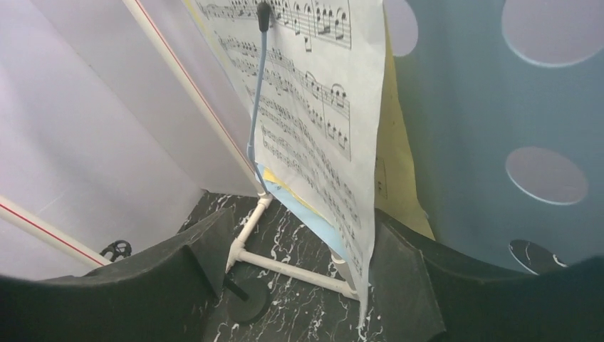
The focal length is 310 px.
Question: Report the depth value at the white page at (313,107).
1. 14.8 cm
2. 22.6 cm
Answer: 1. 14.8 cm

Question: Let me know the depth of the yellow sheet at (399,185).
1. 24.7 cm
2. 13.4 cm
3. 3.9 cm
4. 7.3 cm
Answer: 2. 13.4 cm

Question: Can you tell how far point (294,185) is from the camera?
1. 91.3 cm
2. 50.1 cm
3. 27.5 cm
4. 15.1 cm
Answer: 3. 27.5 cm

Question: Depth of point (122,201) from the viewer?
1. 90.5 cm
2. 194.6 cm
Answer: 1. 90.5 cm

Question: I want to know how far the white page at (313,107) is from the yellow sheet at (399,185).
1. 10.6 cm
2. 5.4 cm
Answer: 2. 5.4 cm

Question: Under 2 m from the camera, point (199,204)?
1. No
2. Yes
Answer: 2. Yes

